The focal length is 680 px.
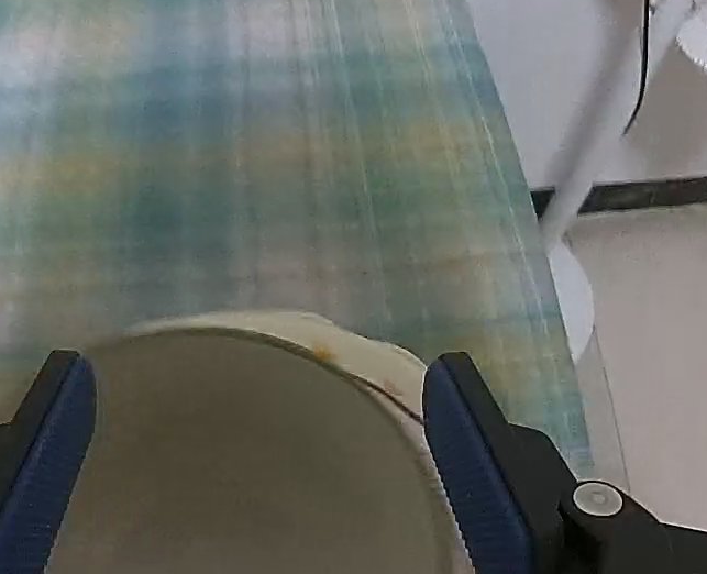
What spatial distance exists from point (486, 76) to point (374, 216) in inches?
4.91

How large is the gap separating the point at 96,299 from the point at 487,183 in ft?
0.685

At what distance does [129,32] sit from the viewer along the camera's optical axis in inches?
15.80

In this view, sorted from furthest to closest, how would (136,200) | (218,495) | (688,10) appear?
1. (688,10)
2. (136,200)
3. (218,495)

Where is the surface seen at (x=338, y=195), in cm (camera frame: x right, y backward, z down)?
(-0.8, -34.6, -4.7)

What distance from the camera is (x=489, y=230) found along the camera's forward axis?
1.112 feet

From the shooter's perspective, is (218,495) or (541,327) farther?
(541,327)

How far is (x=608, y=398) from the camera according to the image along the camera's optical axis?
1061 millimetres

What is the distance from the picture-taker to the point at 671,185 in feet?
3.804

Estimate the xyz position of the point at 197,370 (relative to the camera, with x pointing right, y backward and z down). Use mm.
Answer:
(-38, -165, 21)

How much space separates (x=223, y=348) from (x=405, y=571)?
0.070 metres

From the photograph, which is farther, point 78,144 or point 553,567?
point 78,144

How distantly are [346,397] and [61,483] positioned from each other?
0.079 metres

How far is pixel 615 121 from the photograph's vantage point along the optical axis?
697 mm

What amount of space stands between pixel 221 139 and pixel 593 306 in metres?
0.888

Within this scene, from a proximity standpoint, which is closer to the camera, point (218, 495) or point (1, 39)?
point (218, 495)

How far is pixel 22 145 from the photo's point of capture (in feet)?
1.167

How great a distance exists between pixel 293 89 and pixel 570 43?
1.855 feet

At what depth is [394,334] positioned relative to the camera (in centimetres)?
31.1

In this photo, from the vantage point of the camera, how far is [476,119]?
37.3cm

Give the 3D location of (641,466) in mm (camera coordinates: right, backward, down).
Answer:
(472, -1011, 301)

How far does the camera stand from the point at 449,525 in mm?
143

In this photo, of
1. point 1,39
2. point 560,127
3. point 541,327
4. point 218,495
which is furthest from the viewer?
point 560,127
